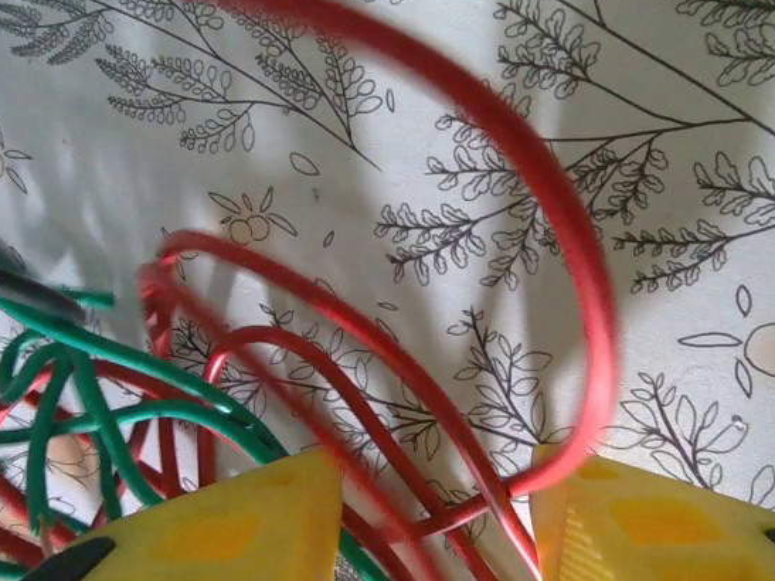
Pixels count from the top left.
**Question:** What is the lateral distance, with direction, from the gripper tips to the wallpaper (centimetres)? Tell me briefly.
**Answer:** For the wallpaper: 4.1 cm right.

**Question:** Measured only along the gripper's pointing direction, how far away from the fingertips is the wallpaper (centimetres)? Tell me briefly.
**Answer:** Looks like 2.0 cm.

